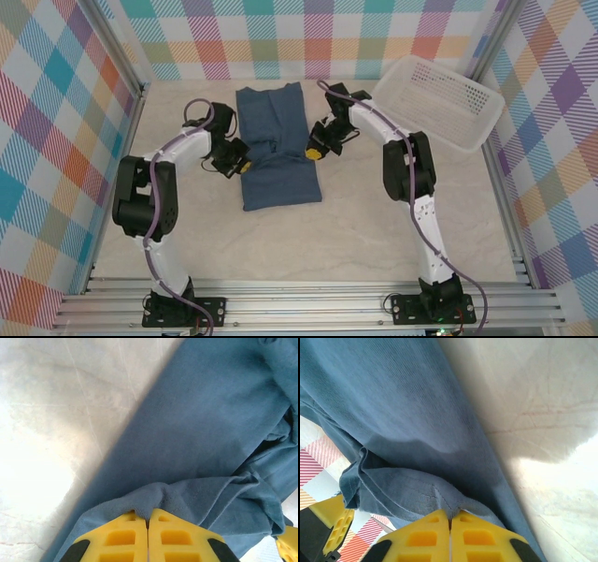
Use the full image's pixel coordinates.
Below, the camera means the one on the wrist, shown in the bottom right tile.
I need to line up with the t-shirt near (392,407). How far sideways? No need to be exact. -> 3 centimeters to the left
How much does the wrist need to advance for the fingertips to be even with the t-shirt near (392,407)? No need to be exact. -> ~3 centimeters
